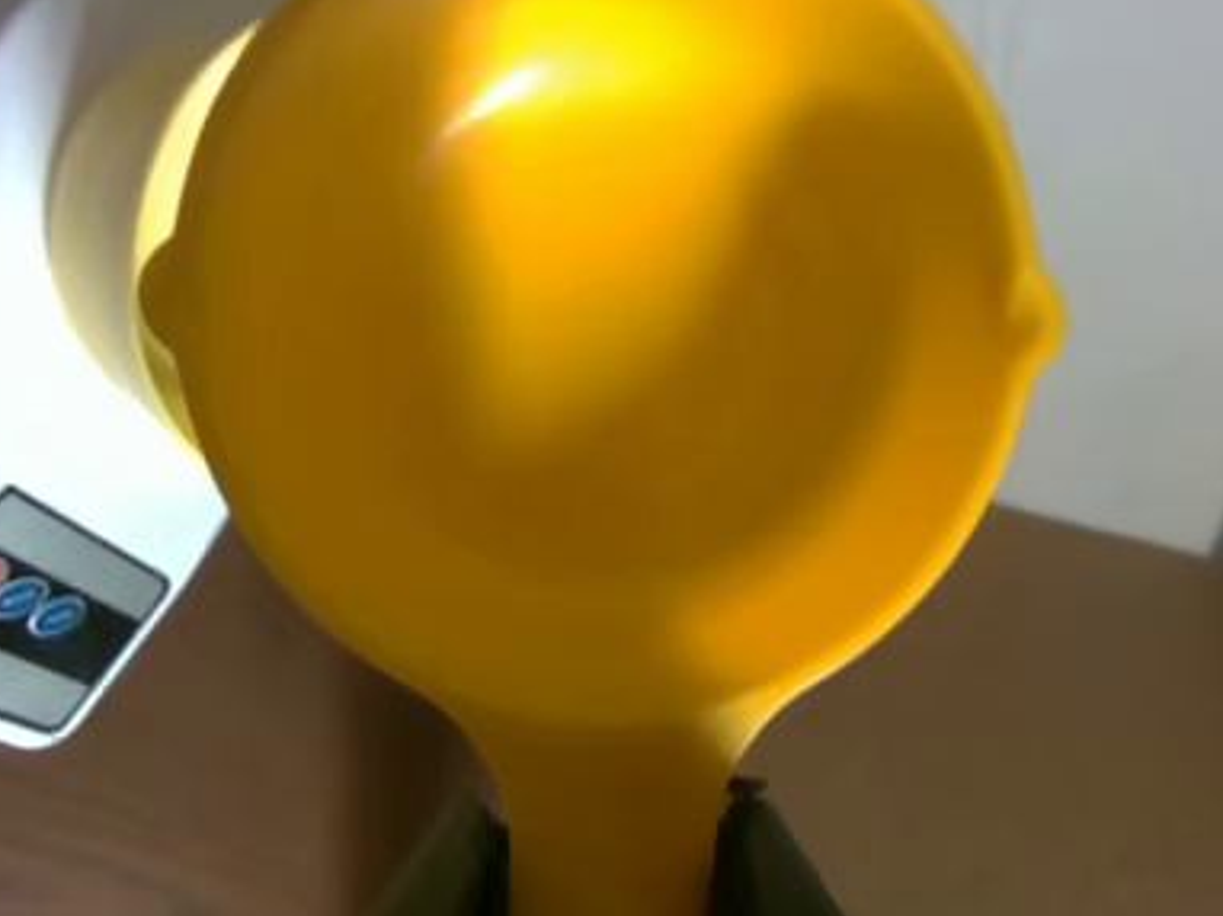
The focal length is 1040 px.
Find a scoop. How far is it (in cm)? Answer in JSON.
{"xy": [616, 398], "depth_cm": 10.1}
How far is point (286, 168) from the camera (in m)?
0.090
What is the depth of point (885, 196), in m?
0.089
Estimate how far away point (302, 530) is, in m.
0.086
